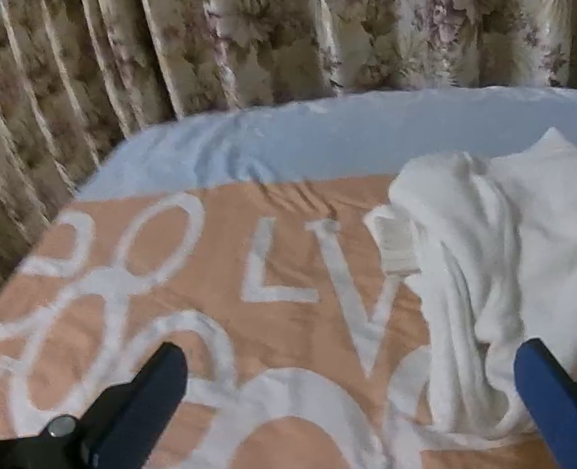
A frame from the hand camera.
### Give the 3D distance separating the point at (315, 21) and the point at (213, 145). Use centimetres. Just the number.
38.0

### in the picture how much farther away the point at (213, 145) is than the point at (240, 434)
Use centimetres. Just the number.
32.9

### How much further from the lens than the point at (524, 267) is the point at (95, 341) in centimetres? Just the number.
8.6

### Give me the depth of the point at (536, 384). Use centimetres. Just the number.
8.6

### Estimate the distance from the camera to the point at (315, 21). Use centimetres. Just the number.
72.0

